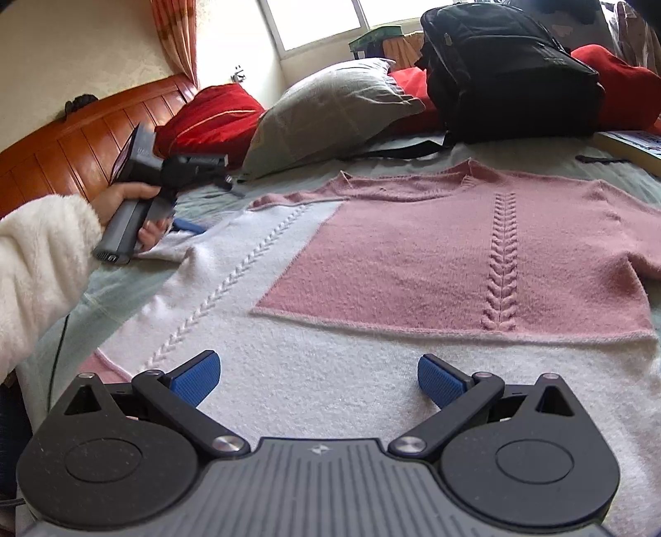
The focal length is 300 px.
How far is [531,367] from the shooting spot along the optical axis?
12.1 cm

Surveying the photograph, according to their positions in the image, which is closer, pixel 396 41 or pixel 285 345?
pixel 285 345

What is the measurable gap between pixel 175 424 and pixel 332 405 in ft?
0.319

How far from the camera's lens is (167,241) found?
466 millimetres

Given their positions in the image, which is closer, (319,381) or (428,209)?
(319,381)

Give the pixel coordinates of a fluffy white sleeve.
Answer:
(41, 264)

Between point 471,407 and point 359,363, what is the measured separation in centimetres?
9.7

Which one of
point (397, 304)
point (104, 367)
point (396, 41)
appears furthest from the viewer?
point (396, 41)

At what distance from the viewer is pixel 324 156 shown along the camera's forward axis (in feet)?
2.021

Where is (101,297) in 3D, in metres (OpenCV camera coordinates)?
(-0.332, 0.021, 0.382)

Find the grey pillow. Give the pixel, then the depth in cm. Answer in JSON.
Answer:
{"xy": [331, 120], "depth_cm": 58.3}

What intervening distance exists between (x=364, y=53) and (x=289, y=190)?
5.250ft

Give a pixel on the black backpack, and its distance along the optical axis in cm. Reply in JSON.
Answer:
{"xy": [508, 74], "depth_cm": 32.7}

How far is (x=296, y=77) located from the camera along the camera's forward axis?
220.2 cm

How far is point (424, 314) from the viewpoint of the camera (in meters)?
0.177

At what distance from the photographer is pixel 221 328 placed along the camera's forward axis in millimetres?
228

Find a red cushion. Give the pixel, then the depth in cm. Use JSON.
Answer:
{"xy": [211, 116], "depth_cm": 100.3}

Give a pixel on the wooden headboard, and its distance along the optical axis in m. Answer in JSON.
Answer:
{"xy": [83, 145], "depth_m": 0.913}

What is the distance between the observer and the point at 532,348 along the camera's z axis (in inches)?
5.06

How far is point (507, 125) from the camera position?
0.407 m

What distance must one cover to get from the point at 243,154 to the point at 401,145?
0.510m

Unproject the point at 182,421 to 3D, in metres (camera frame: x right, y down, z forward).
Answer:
(-0.033, 0.033, 0.064)
